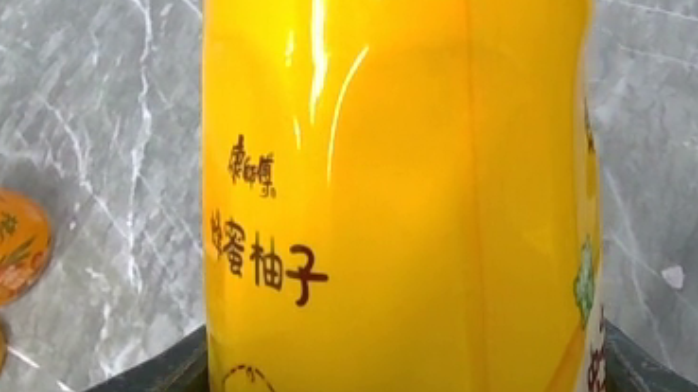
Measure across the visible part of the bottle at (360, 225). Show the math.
Physical size ≈ 4.7 cm
Endpoints: (205, 225), (598, 225)
Size in pixels = 598 − 205 = 393 px
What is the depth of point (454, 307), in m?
0.079
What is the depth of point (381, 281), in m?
0.078
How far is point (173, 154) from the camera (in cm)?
38.8
